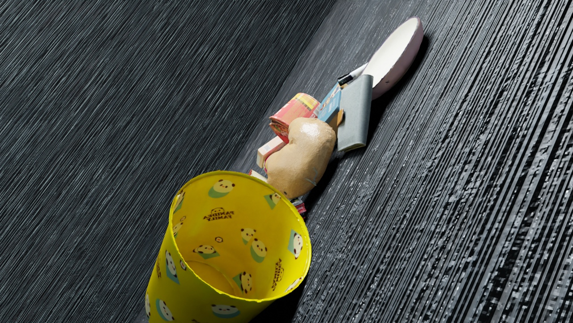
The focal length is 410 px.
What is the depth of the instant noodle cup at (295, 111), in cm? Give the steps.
Edge pixels: (275, 133), (314, 97)
Actual span ≈ 13.9 cm
Apparent span = √((314 − 275)² + (133 − 97)²) = 53 px
Distance = focal length × actual span ÷ apparent span = 410 × 13.9 ÷ 53 = 107.5 cm
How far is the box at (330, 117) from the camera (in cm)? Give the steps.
Edge pixels: (346, 83), (336, 140)
Actual span ≈ 13.0 cm
Apparent span = √((346 − 336)² + (140 − 83)²) = 58 px
Distance = focal length × actual span ÷ apparent span = 410 × 13.0 ÷ 58 = 91.9 cm
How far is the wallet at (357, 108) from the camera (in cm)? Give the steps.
Edge pixels: (358, 76), (349, 150)
Actual span ≈ 13.9 cm
Apparent span = √((358 − 349)² + (150 − 76)²) = 75 px
Distance = focal length × actual span ÷ apparent span = 410 × 13.9 ÷ 75 = 76.0 cm
